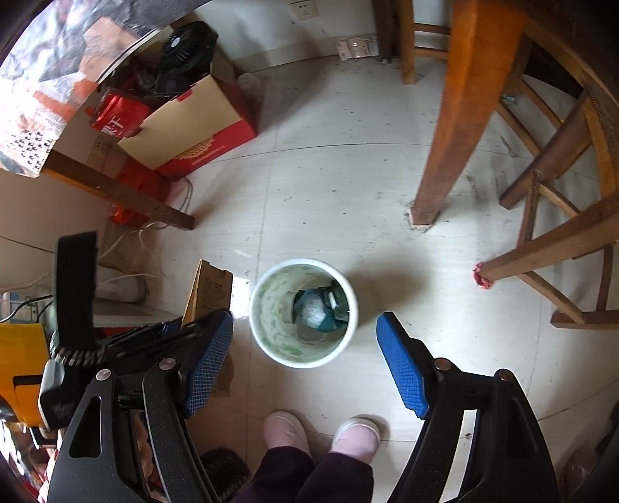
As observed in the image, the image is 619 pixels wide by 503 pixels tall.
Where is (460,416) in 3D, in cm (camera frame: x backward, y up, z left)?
(-4.7, -4.8, -4.7)

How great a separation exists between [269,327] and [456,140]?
0.421 metres

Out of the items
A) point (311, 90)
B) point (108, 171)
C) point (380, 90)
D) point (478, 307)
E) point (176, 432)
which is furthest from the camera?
point (108, 171)

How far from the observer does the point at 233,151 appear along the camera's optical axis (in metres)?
0.722

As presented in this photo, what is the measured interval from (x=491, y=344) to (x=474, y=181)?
0.407 meters

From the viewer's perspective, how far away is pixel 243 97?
0.709 m

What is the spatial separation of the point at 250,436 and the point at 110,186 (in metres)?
0.757

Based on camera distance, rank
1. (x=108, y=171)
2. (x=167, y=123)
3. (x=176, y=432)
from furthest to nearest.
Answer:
1. (x=108, y=171)
2. (x=167, y=123)
3. (x=176, y=432)

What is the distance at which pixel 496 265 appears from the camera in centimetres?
35.8

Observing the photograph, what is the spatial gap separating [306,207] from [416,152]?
336 mm

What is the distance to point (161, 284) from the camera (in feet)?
2.332

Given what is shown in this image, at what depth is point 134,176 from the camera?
2.190ft

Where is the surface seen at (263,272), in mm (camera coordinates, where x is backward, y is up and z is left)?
(-605, -41, 99)

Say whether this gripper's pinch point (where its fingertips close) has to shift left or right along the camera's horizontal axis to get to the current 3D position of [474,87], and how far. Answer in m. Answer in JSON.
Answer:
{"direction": "right", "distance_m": 0.141}

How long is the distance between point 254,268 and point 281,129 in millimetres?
446

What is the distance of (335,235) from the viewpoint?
56.8 cm

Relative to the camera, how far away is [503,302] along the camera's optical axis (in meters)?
0.408

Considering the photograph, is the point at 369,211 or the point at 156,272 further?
the point at 156,272

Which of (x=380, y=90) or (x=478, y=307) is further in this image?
(x=380, y=90)

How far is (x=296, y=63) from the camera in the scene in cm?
74.8

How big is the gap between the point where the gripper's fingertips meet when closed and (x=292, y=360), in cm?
28.7

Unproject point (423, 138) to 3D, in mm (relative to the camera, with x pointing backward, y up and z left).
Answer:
(-543, 327, -337)

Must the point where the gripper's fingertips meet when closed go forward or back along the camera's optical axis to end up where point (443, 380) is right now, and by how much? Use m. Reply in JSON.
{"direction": "back", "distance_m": 0.066}

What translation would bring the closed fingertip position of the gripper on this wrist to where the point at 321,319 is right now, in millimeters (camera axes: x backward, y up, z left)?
(-331, -90, -37)

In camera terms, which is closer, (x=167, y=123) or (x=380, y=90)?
(x=167, y=123)

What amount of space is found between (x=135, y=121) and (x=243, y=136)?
1.167 feet

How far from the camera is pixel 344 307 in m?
0.458
